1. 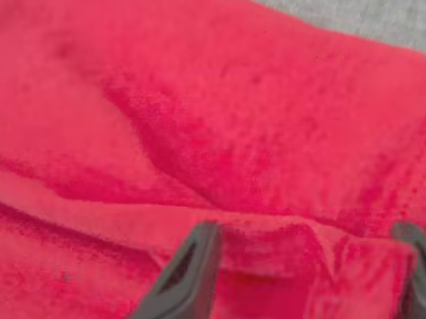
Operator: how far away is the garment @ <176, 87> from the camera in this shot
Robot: 148 mm.
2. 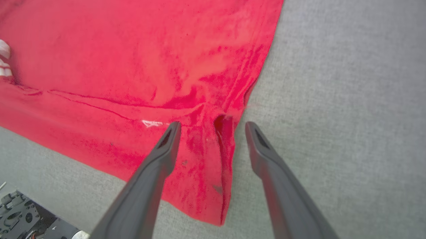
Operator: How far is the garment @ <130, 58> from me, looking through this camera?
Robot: 163 mm.
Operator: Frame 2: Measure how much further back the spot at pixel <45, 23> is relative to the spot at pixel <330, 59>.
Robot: 53 mm.
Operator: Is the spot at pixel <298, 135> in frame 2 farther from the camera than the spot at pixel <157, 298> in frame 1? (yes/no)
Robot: Yes.
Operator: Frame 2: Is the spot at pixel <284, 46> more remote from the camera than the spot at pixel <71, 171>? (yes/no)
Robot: No.
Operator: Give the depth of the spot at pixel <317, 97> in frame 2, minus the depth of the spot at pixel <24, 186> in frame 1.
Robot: -25 mm.
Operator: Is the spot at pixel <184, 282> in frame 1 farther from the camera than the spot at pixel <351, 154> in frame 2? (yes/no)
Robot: No.
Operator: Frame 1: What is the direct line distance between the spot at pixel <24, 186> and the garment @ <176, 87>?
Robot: 61 mm.
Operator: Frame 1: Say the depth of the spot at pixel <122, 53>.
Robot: 157 mm.
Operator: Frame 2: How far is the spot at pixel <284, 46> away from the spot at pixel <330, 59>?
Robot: 39 mm.
